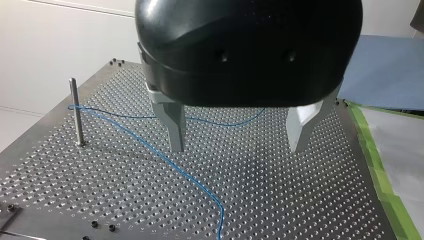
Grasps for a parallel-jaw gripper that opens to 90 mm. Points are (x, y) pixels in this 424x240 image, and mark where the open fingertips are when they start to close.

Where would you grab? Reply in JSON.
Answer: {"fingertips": [[64, 95], [84, 90]]}

